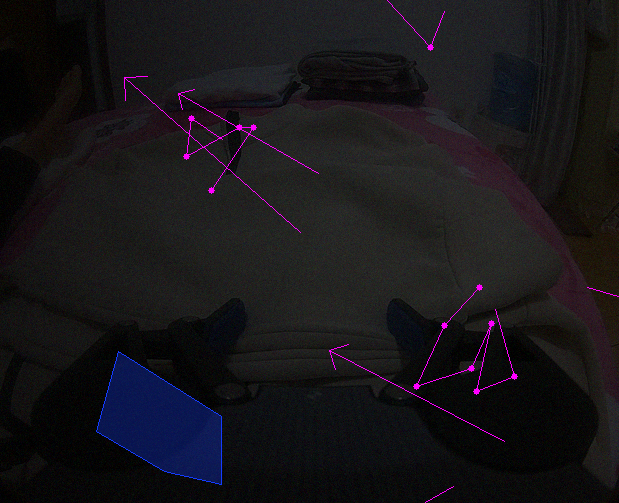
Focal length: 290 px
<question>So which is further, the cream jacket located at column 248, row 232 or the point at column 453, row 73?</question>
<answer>point at column 453, row 73</answer>
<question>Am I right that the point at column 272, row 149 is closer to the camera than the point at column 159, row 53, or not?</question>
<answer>yes</answer>
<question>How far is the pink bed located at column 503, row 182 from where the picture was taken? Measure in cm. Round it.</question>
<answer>28</answer>
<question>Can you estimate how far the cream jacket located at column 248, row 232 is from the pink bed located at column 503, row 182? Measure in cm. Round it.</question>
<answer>28</answer>
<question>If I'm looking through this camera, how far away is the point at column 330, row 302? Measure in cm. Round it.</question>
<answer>15</answer>
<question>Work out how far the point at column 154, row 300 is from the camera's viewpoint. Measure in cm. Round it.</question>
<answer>13</answer>
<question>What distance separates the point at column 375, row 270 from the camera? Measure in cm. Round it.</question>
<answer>16</answer>
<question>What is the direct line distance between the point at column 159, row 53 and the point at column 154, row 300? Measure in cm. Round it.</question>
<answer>188</answer>
